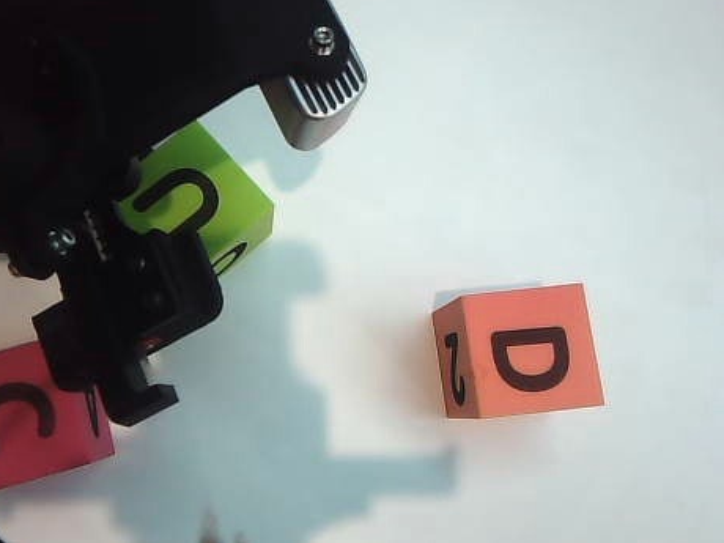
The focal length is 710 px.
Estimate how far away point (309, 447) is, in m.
0.328
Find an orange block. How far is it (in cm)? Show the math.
Location: (517, 354)
Opposite edges: (440, 360), (592, 343)
Size in the image = sqrt((592 - 440)**2 + (360 - 343)**2) = 153 px
Physical size ~ 6.5 cm
Distance = focal length * physical size / size in the image = 710 * 6.5 / 153 = 30.2 cm
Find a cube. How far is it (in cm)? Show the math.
Location: (13, 430)
Opposite edges: (2, 351), (37, 477)
Size in the image = sqrt((37 - 2)**2 + (477 - 351)**2) = 131 px
Physical size ~ 5.0 cm
Distance = focal length * physical size / size in the image = 710 * 5.0 / 131 = 27.1 cm
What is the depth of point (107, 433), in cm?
31.7
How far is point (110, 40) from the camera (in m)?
0.183
